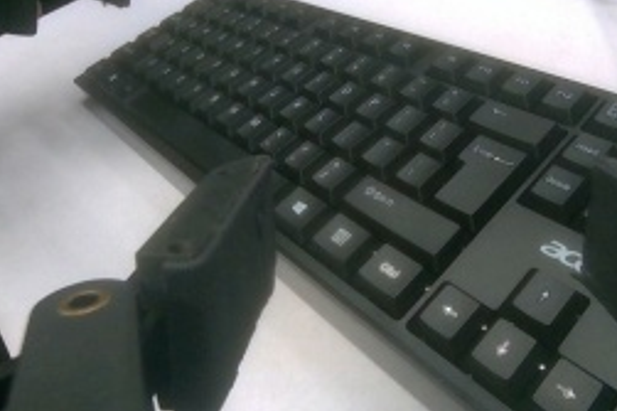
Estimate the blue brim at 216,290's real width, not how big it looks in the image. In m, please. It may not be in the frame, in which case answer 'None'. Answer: None
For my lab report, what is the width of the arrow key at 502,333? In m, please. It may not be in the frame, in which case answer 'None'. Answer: Around 0.015m, I'd say.
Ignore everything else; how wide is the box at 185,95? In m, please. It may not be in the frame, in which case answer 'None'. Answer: None
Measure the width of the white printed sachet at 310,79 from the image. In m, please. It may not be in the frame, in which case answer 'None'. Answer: None
